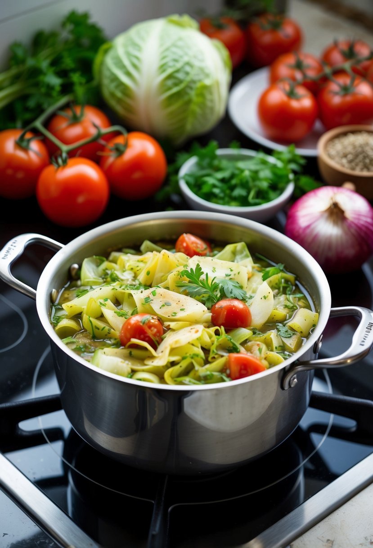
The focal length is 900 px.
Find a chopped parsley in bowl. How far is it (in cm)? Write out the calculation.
Location: (237, 182)
Edge pixels: (178, 178), (293, 187)
Apparent span = √((293 - 178)² + (187 - 178)²) = 115 px
Physical span ≈ 10.8 cm
Distance = focal length × physical span / apparent span = 900 × 10.8 / 115 = 84.5 cm
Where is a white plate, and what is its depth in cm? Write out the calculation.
Location: (251, 119)
Edge pixels: (232, 88), (315, 155)
Apparent span = √((315 - 232)² + (155 - 88)²) = 107 px
Physical span ≈ 11.9 cm
Distance = focal length × physical span / apparent span = 900 × 11.9 / 107 = 100.1 cm
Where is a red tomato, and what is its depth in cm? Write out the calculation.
Location: (73, 192)
Edge pixels: (37, 198), (109, 187)
Apparent span = √((109 - 37)² + (198 - 187)²) = 73 px
Physical span ≈ 6.7 cm
Distance = focal length × physical span / apparent span = 900 × 6.7 / 73 = 82.6 cm
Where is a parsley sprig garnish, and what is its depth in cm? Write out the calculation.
Location: (210, 287)
Edge pixels: (177, 282), (247, 296)
Apparent span = √((247 - 177)² + (296 - 282)²) = 71 px
Physical span ≈ 5.3 cm
Distance = focal length × physical span / apparent span = 900 × 5.3 / 71 = 67.2 cm
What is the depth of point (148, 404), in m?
0.597
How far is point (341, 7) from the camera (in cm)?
122.4
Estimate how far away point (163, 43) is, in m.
0.925
